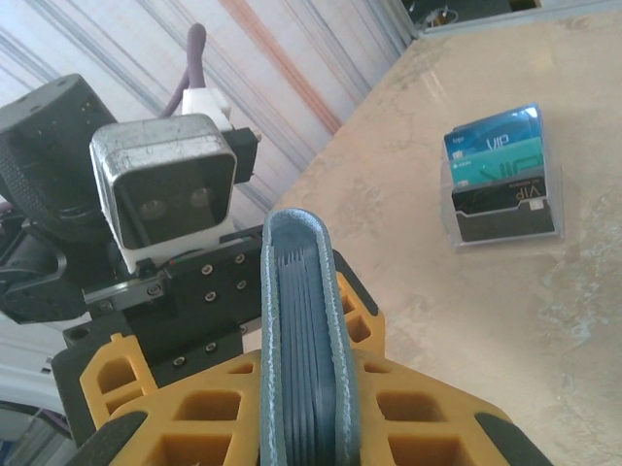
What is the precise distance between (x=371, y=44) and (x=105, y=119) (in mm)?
733

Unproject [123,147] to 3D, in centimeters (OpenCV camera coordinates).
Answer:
(-5.8, -2.6, 12.0)

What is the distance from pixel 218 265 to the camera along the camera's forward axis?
16.7 centimetres

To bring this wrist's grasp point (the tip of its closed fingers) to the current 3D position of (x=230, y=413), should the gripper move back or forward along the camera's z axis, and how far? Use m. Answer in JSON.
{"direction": "back", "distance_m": 0.022}

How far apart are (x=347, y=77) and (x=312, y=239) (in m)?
0.785

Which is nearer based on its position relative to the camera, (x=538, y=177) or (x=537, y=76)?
(x=538, y=177)

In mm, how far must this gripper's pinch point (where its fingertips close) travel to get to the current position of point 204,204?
81

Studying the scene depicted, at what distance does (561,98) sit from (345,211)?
309mm

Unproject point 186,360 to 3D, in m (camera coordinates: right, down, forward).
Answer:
(-0.057, 0.060, 0.176)

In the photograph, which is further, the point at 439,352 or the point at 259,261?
the point at 439,352

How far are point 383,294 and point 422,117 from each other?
31.2 cm

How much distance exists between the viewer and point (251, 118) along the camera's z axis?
736 mm

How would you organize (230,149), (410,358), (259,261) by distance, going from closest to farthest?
(230,149) < (259,261) < (410,358)

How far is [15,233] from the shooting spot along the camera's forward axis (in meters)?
0.241

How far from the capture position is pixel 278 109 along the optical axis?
0.756 m

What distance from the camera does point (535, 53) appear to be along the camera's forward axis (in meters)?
0.528

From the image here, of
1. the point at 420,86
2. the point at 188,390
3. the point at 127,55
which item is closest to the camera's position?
the point at 188,390

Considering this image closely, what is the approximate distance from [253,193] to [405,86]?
0.356 metres

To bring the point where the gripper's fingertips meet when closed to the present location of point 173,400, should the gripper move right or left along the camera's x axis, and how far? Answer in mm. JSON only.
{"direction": "left", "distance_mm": 25}

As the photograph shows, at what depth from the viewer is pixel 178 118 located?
133mm

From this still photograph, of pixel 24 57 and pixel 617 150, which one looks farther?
pixel 24 57

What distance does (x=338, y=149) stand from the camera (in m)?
0.717

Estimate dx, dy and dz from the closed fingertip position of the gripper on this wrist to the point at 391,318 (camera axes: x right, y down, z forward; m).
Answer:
(0.091, 0.064, 0.330)

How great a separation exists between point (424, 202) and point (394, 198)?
0.052 meters

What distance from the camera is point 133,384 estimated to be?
0.405 ft

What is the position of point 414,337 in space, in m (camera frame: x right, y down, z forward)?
(0.109, 0.110, 0.393)

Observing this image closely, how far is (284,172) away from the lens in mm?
801
